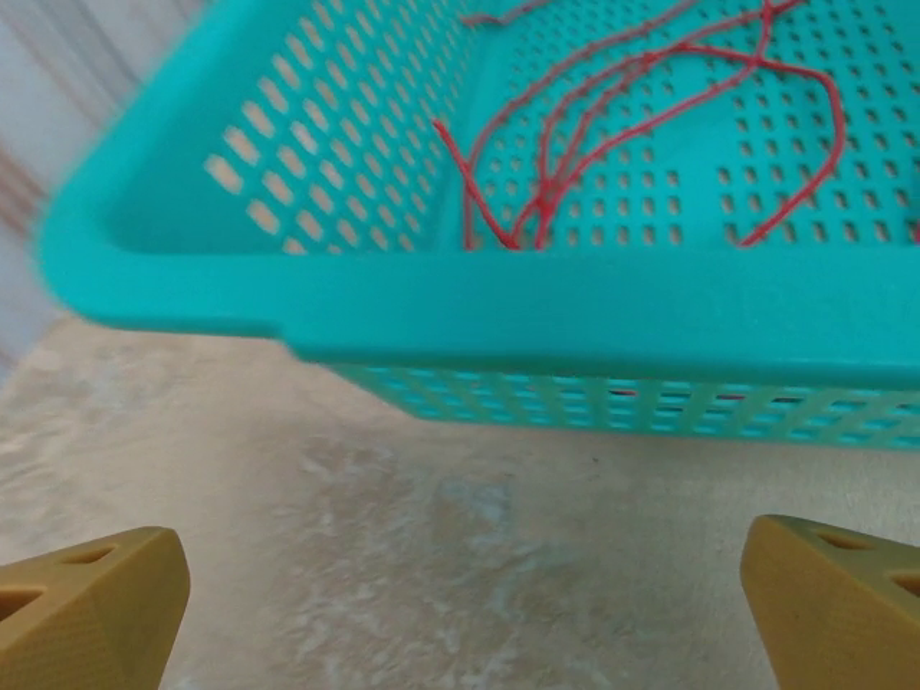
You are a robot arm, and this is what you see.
The teal basket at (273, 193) lies roughly 4.3 inches from the fingertips.
